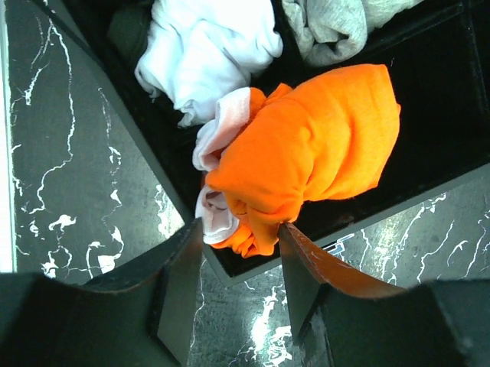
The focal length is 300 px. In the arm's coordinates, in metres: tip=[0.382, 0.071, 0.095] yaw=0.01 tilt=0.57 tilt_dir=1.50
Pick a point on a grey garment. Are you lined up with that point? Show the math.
Grey garment: pixel (332, 28)
Where the gripper would land: (242, 224)
Offset right in the image ≈ 0.041 m
Offset up in the image ≈ 0.093 m
Image right, in the arm's axes = (cos(yaw), sin(yaw)) = (cos(0.01), sin(0.01)) = (1.000, 0.010)
Image up, in the arm's axes = (-sin(yaw), cos(yaw)) = (-0.010, 1.000)
Move = offset right * image right + offset up * image up = 0.041 * (1.000, 0.010) + 0.093 * (-0.010, 1.000) = (0.040, 0.093) m
Goal = tip + move = (0.382, 0.071) + (0.040, 0.093) = (0.422, 0.164) m
Length of the move = sqrt(0.040^2 + 0.093^2) = 0.101 m
Lined up (within 0.02 m)? 0.101 >= 0.02, so no
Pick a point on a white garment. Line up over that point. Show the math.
White garment: pixel (208, 45)
Where the gripper would land: (242, 224)
Offset right in the image ≈ -0.017 m
Offset up in the image ≈ 0.087 m
Image right, in the arm's axes = (cos(yaw), sin(yaw)) = (cos(0.01), sin(0.01)) = (1.000, 0.010)
Image up, in the arm's axes = (-sin(yaw), cos(yaw)) = (-0.010, 1.000)
Move = offset right * image right + offset up * image up = -0.017 * (1.000, 0.010) + 0.087 * (-0.010, 1.000) = (-0.018, 0.087) m
Goal = tip + move = (0.382, 0.071) + (-0.018, 0.087) = (0.364, 0.158) m
Length of the move = sqrt((-0.018)^2 + 0.087^2) = 0.089 m
Lined up before moving (within 0.02 m)? 0.089 >= 0.02, so no
